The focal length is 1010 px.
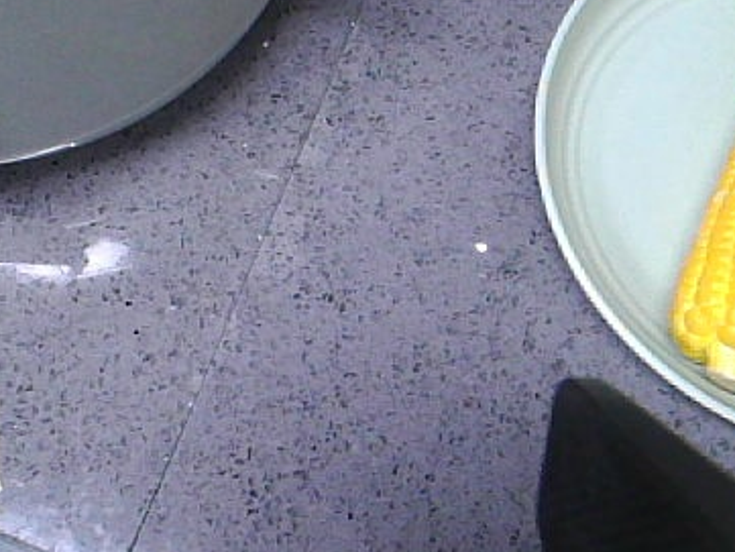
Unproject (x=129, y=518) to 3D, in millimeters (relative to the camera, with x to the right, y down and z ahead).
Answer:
(-77, 78, 328)

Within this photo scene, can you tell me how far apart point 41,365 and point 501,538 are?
161 mm

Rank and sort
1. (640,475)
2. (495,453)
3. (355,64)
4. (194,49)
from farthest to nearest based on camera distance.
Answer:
(355,64), (495,453), (194,49), (640,475)

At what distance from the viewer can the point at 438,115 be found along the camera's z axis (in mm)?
374

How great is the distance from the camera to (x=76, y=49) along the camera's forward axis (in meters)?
0.276

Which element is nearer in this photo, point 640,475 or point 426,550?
point 640,475

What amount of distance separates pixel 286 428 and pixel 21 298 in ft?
0.335

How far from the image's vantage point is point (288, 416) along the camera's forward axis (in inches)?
13.41

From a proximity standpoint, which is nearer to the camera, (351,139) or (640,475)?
(640,475)

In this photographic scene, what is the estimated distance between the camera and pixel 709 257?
1.077 ft

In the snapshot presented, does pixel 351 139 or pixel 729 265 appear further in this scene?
pixel 351 139

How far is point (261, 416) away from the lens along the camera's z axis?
0.340 meters

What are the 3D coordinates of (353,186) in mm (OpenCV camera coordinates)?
(-4, -32, 364)

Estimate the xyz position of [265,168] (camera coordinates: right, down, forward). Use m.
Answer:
(-0.036, -0.039, 0.363)

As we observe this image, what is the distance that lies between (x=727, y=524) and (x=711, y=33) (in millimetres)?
324

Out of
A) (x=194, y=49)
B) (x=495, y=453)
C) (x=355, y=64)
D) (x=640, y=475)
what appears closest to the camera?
(x=640, y=475)

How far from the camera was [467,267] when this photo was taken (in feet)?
1.176

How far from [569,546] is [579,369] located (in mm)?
240

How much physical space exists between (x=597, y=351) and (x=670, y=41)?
11.8 centimetres

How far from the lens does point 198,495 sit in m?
0.332

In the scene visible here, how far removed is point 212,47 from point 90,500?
153 mm

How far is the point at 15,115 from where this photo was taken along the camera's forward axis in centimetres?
29.0

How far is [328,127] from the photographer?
36.9 centimetres
